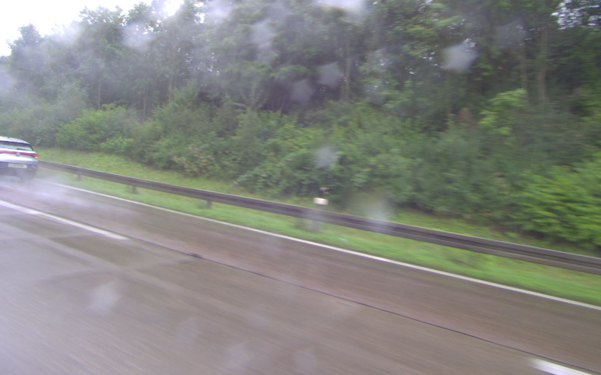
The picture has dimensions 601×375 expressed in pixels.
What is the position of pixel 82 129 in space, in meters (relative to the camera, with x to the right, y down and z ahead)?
(-14.00, -3.59, 25.19)

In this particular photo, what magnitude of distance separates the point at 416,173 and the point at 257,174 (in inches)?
272

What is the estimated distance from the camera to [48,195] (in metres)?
12.1

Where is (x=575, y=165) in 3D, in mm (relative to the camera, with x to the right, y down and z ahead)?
(9152, -717, 13664)

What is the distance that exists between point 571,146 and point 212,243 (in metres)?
12.5

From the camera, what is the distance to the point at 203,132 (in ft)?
71.5

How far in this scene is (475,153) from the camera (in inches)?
592

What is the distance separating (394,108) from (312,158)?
6.85m

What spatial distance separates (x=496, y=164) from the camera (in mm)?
14059

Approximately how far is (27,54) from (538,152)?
41.5 meters

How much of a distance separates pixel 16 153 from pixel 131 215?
6.65m

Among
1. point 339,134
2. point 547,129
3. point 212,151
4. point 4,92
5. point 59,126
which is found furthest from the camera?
point 4,92

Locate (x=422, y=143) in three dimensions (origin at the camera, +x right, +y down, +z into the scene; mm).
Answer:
(4842, -1695, 16114)

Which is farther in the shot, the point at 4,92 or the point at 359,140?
the point at 4,92

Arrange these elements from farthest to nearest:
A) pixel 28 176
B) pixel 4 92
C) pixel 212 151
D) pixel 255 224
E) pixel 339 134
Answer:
1. pixel 4 92
2. pixel 212 151
3. pixel 339 134
4. pixel 28 176
5. pixel 255 224

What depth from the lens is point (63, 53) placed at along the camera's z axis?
3686 cm

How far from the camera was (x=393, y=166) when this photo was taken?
1436 centimetres

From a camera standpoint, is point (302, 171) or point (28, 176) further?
point (302, 171)

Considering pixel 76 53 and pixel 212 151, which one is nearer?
pixel 212 151

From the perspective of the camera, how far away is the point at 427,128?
19.5 meters

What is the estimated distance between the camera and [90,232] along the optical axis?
7620 mm

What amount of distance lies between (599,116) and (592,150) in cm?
179

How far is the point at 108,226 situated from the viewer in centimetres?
851
